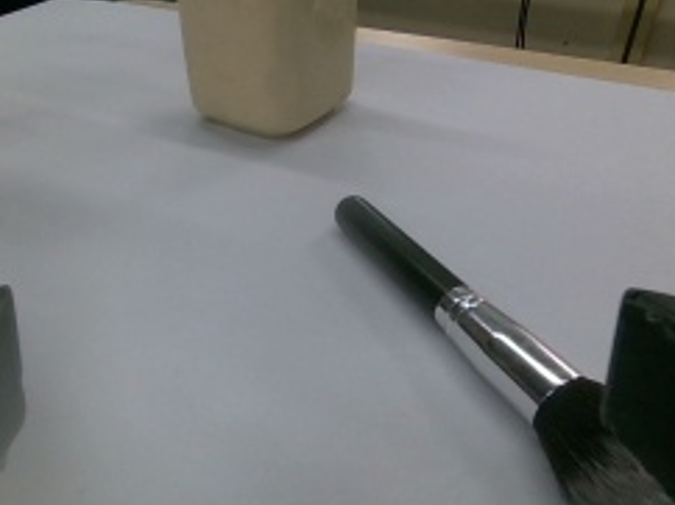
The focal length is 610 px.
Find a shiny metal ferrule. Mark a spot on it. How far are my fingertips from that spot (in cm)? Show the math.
Where the fingertips would meet: pixel (303, 302), depth ≈ 11.2 cm
Shiny metal ferrule: pixel (520, 366), depth ≈ 17.9 cm
Forward = object depth - fingertip depth = 17.9 - 11.2 = 6.7 cm
Right of the fingertips ≈ 6.9 cm
Down from the fingertips ≈ 2.3 cm
Total distance = sqrt(forward^2 + right^2 + down^2) = sqrt(6.7^2 + 6.9^2 + 2.3^2) = 9.9 cm
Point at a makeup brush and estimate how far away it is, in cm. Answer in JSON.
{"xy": [615, 498], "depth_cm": 14.7}
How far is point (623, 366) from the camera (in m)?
0.087
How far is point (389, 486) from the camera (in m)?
0.169
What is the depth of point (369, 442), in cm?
18.2
